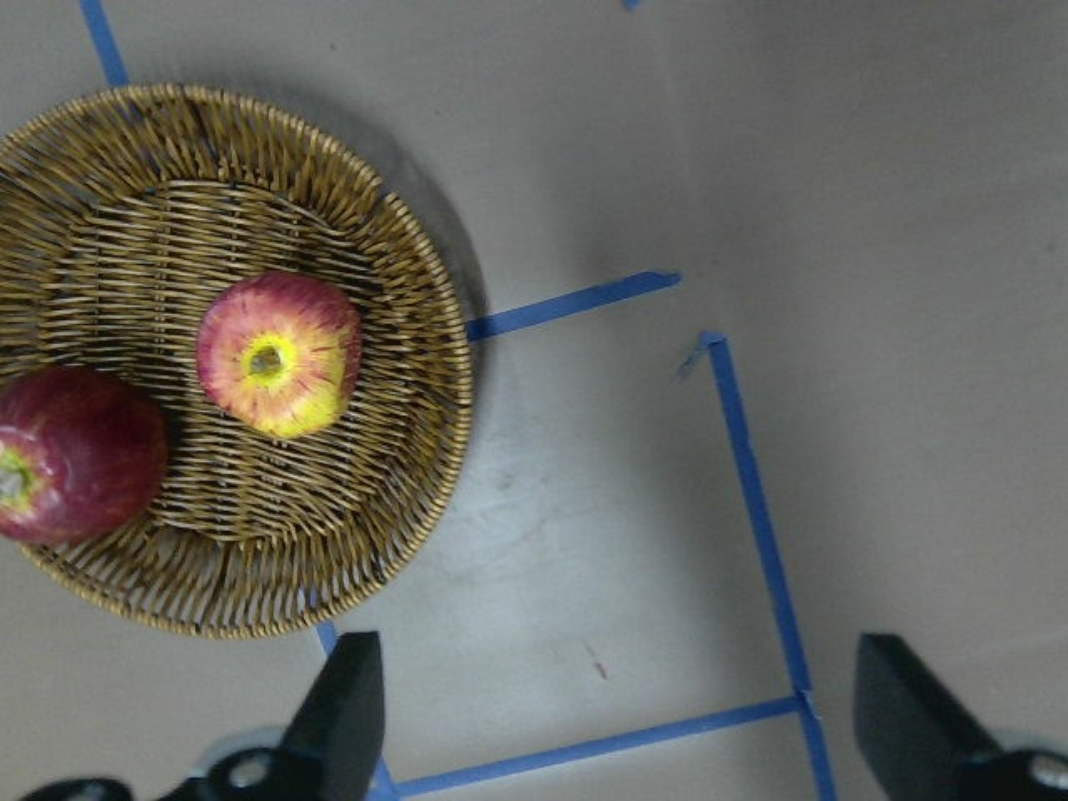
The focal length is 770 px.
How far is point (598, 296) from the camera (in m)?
0.364
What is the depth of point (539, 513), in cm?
38.9
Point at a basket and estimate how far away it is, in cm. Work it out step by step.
Location: (151, 196)
Endpoints: (236, 95), (236, 636)
Span in pixels = 636 − 95 = 541 px
Actual span ≈ 24.3 cm
Distance = focal length × actual span / span in pixels = 770 × 24.3 / 541 = 34.6 cm
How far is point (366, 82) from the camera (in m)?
0.347
